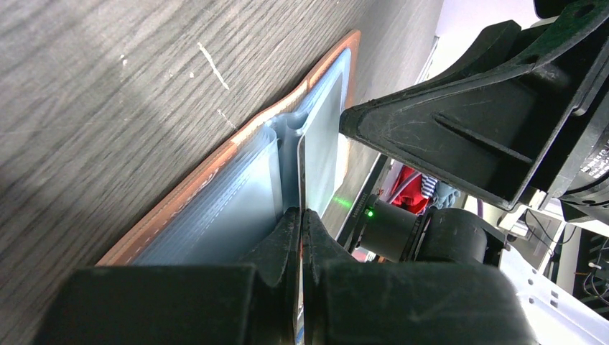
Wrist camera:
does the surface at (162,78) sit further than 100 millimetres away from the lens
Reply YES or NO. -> NO
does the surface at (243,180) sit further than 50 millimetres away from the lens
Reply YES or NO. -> YES
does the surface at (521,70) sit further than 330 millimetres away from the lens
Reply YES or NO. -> NO
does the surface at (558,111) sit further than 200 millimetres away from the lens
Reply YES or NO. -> NO
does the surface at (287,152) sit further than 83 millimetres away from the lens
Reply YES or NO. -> YES
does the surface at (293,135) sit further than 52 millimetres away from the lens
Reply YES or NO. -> YES
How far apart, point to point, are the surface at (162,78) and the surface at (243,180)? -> Close to 39 millimetres.
